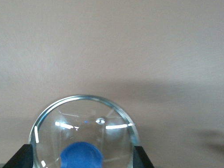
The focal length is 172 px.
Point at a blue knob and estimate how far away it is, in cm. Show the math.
Pixel: (82, 164)
Edge pixels: (60, 164), (102, 165)
Size in the image = √((102 − 60)² + (165 − 164)²) = 42 px
Real size ≈ 5.3 cm
Depth = focal length × real size ÷ size in the image = 172 × 5.3 ÷ 42 = 21.7 cm
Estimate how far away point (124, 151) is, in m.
0.27
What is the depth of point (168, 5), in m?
0.25
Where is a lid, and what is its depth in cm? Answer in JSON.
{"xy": [84, 115], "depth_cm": 26.3}
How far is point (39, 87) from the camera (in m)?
0.26
